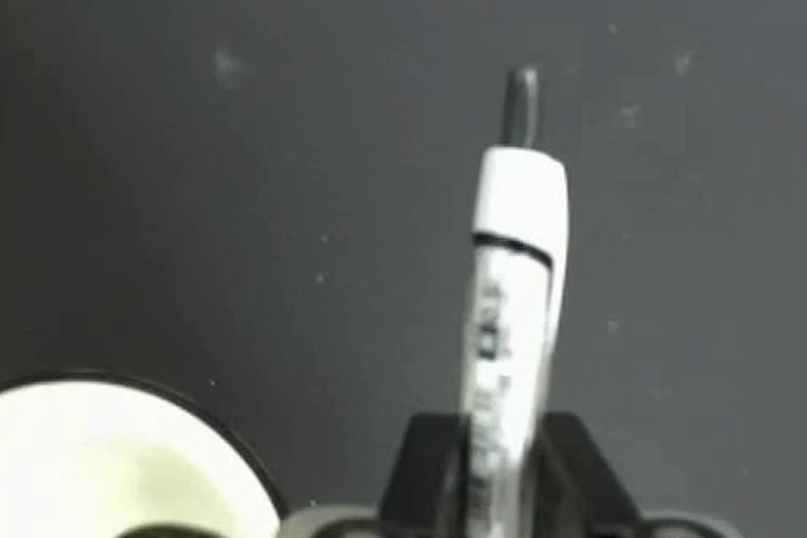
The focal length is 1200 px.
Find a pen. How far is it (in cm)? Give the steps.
Pixel: (506, 357)
Opposite edges: (464, 368), (550, 375)
Span in pixels = sqrt((550 - 464)^2 + (375 - 368)^2) = 86 px
Physical span: about 1.2 cm
Distance = focal length * physical span / span in pixels = 1200 * 1.2 / 86 = 16.7 cm
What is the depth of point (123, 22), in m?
0.37
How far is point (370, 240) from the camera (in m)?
0.36
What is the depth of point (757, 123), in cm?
38.6
